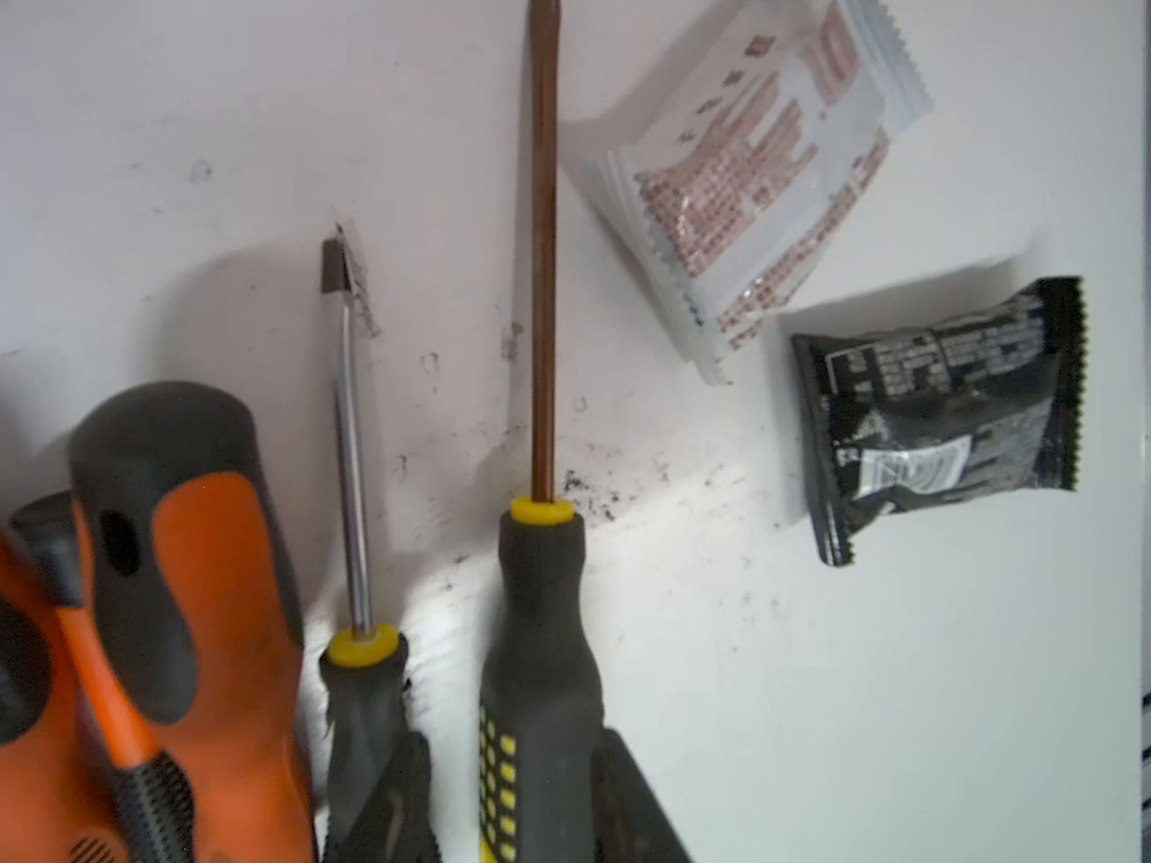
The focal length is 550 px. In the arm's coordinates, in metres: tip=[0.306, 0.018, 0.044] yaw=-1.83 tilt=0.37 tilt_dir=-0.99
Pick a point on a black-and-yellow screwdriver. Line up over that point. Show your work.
Black-and-yellow screwdriver: pixel (542, 710)
Spot straight below the gripper: (486, 699)
Offset right in the image: about 0.010 m
Offset up in the image: about 0.001 m
Image right, in the arm's axes = (cos(yaw), sin(yaw)) = (cos(-1.83), sin(-1.83)) = (-0.256, -0.967)
Image up, in the arm's axes = (-sin(yaw), cos(yaw)) = (0.967, -0.256)
Move = offset right * image right + offset up * image up = 0.010 * (-0.256, -0.967) + 0.001 * (0.967, -0.256) = (-0.002, -0.010) m
New position = tip + move = (0.306, 0.018) + (-0.002, -0.010) = (0.304, 0.008) m
Length of the move = sqrt((-0.002)^2 + (-0.010)^2) = 0.010 m
Lined up before moving (within 0.02 m)? 0.010 < 0.02, so yes
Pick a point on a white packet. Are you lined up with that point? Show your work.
White packet: pixel (727, 198)
Spot straight below the gripper: (486, 699)
Offset right in the image: about 0.045 m
Offset up in the image: about 0.092 m
Image right, in the arm's axes = (cos(yaw), sin(yaw)) = (cos(-1.83), sin(-1.83)) = (-0.256, -0.967)
Image up, in the arm's axes = (-sin(yaw), cos(yaw)) = (0.967, -0.256)
Move = offset right * image right + offset up * image up = 0.045 * (-0.256, -0.967) + 0.092 * (0.967, -0.256) = (0.077, -0.067) m
New position = tip + move = (0.306, 0.018) + (0.077, -0.067) = (0.383, -0.049) m
Length of the move = sqrt(0.077^2 + (-0.067)^2) = 0.102 m
Lined up (within 0.02 m)? 0.102 >= 0.02, so no
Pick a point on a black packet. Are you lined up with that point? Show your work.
Black packet: pixel (939, 412)
Spot straight below the gripper: (486, 699)
Offset right in the image: about 0.107 m
Offset up in the image: about 0.052 m
Image right, in the arm's axes = (cos(yaw), sin(yaw)) = (cos(-1.83), sin(-1.83)) = (-0.256, -0.967)
Image up, in the arm's axes = (-sin(yaw), cos(yaw)) = (0.967, -0.256)
Move = offset right * image right + offset up * image up = 0.107 * (-0.256, -0.967) + 0.052 * (0.967, -0.256) = (0.023, -0.117) m
New position = tip + move = (0.306, 0.018) + (0.023, -0.117) = (0.329, -0.099) m
Length of the move = sqrt(0.023^2 + (-0.117)^2) = 0.119 m
Lined up (within 0.02 m)? 0.119 >= 0.02, so no
